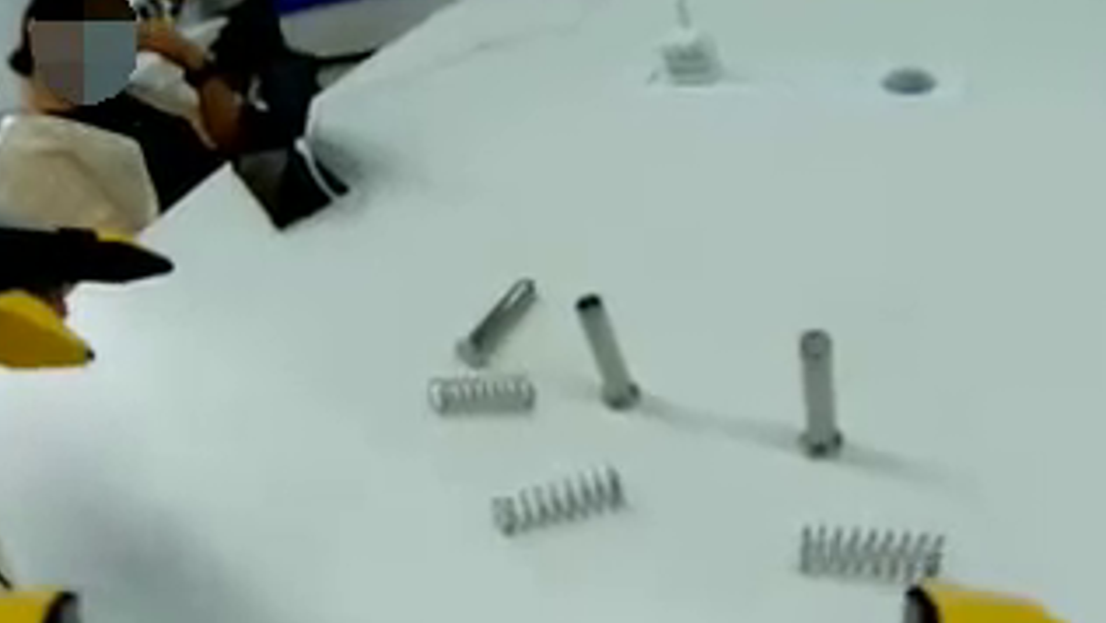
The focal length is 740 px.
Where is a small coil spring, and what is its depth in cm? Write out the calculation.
Location: (589, 491)
Edge pixels: (494, 520), (622, 483)
Size in the image = sqrt((622 - 494)^2 + (520 - 483)^2) = 133 px
Physical size: about 5.3 cm
Depth = focal length * physical size / size in the image = 740 * 5.3 / 133 = 29.5 cm
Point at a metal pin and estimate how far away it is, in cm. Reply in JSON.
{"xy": [617, 386], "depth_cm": 31.4}
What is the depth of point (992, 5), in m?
0.49
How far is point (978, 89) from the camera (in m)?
0.41
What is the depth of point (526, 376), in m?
0.35
